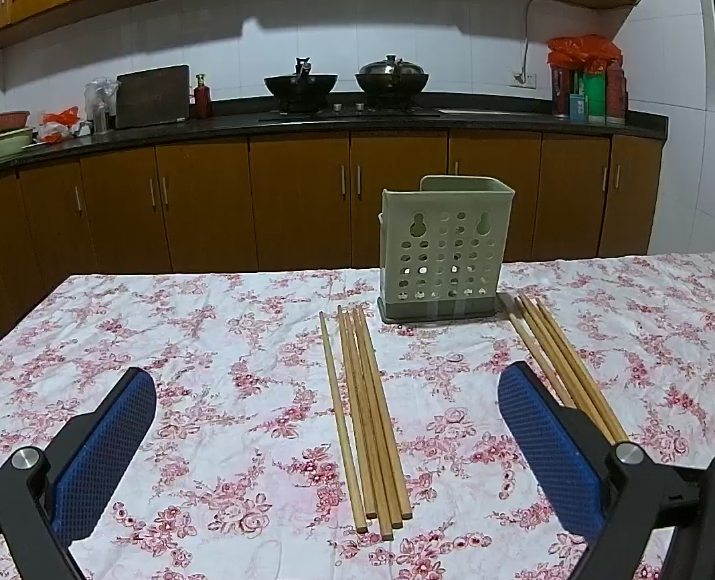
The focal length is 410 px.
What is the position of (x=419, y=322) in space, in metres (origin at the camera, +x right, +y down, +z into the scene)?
(0.068, 0.036, 0.448)

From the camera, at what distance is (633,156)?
5.122 feet

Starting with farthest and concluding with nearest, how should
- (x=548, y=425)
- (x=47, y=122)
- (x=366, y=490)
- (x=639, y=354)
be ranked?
(x=47, y=122)
(x=639, y=354)
(x=366, y=490)
(x=548, y=425)

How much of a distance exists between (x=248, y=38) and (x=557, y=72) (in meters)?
1.644

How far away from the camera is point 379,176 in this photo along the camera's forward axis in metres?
1.535

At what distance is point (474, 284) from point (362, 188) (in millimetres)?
1183

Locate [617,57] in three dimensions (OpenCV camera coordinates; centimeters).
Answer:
(146.3, -121.3, 166.1)

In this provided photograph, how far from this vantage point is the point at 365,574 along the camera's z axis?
195mm

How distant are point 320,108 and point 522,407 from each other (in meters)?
1.742

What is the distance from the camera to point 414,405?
1.078ft

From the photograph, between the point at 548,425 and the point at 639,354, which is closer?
the point at 548,425

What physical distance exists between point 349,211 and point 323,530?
143.7 centimetres

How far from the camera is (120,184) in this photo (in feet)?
4.762

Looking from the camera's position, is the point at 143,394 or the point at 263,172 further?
the point at 263,172

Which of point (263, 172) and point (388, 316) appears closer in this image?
point (388, 316)

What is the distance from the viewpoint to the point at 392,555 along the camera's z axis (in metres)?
0.206

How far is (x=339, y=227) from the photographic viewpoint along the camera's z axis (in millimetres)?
1615

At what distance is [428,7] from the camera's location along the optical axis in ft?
5.662

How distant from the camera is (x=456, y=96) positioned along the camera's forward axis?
1.936m

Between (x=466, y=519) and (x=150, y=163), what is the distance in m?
1.619

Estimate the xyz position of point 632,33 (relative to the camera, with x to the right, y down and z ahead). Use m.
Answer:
(1.535, -1.317, 1.539)

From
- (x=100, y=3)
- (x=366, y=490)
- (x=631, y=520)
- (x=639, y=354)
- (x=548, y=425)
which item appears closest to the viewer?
(x=631, y=520)

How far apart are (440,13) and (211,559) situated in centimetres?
226.2
